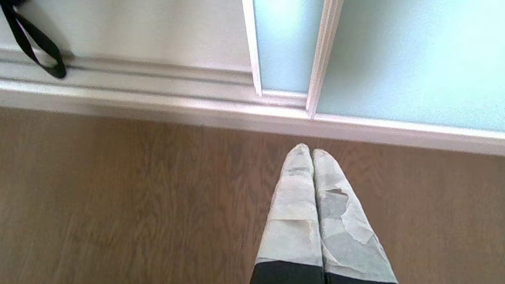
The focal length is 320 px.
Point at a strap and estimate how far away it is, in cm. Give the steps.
Location: (18, 23)
Endpoints: (6, 19), (66, 71)
Apparent size = √((66 − 6)² + (71 − 19)²) = 79 px
Physical size ≈ 16.4 cm
Distance = focal length × physical size / apparent size = 320 × 16.4 / 79 = 66.4 cm
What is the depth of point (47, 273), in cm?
62.8
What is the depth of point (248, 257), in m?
0.653
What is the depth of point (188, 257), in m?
0.647
